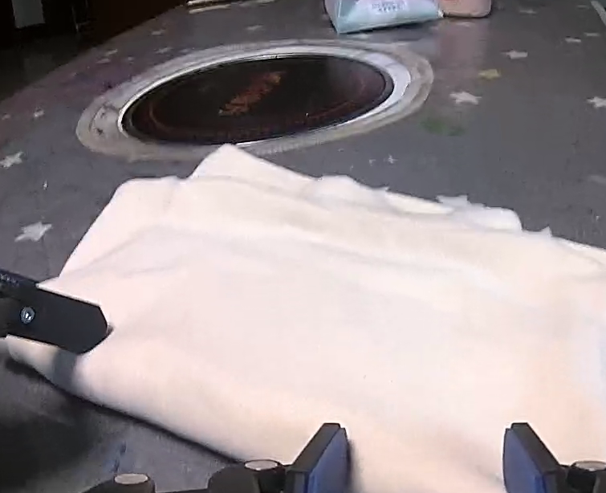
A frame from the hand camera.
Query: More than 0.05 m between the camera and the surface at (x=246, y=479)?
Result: Yes
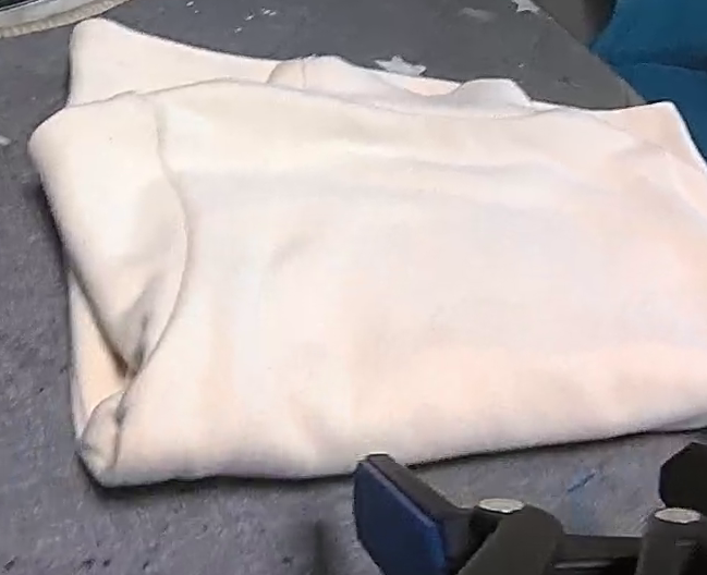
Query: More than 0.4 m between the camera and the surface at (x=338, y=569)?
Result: No
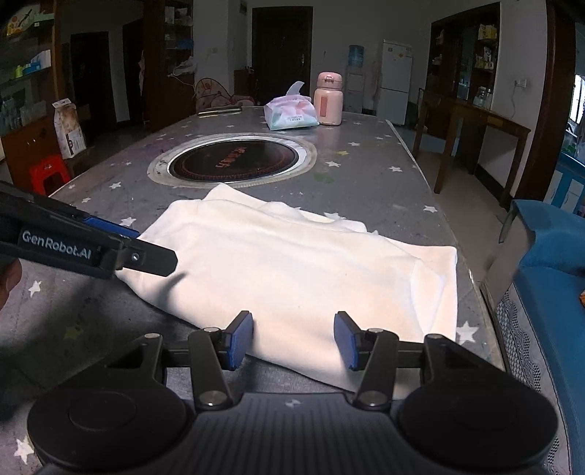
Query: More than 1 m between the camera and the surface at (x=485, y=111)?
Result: Yes
